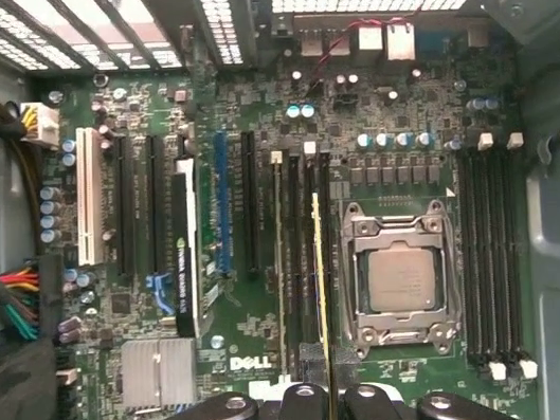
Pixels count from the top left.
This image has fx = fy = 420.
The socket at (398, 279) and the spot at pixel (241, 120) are 14.7 centimeters apart.
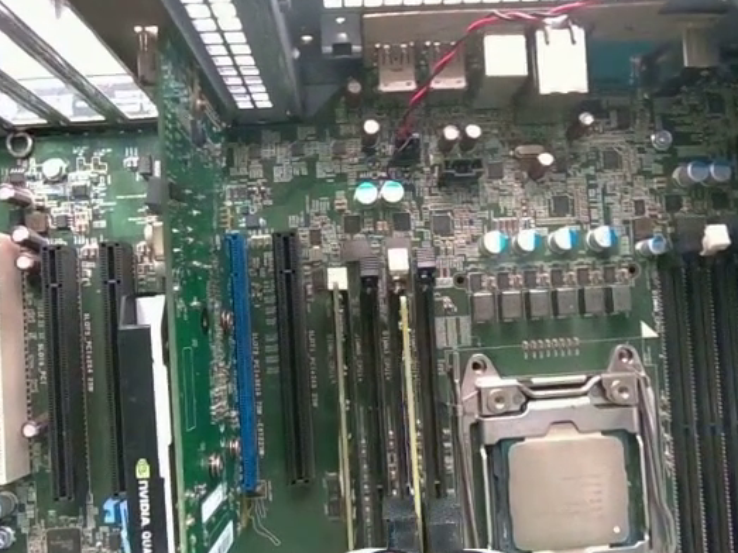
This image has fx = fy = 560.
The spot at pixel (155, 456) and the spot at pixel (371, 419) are 8.6 centimeters apart.
